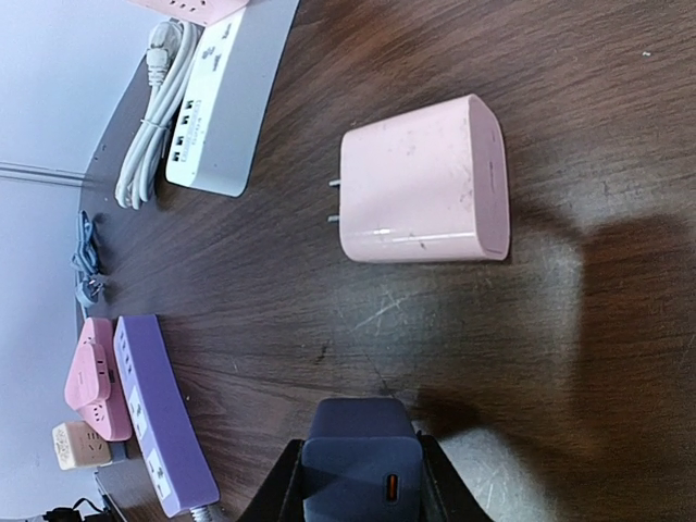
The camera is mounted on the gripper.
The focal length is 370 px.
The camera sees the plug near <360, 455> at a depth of 3in.
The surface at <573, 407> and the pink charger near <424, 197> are 3in apart.
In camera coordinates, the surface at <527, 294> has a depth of 4in.
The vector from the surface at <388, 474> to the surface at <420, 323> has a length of 2in.
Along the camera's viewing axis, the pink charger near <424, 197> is 3in out.
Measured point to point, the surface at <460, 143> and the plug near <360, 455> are 3in apart.
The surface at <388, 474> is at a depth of 3in.
